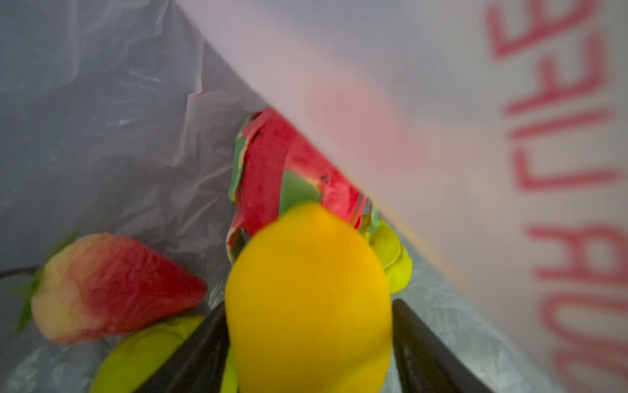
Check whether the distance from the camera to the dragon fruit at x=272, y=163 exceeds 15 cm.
No

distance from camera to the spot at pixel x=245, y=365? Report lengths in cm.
7.1 cm

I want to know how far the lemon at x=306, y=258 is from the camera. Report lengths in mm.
75 mm

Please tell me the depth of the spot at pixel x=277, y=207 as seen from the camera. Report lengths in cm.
11.7 cm

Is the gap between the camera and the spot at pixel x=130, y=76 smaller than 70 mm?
No

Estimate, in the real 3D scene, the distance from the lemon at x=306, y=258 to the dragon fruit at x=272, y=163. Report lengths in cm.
5.9 cm

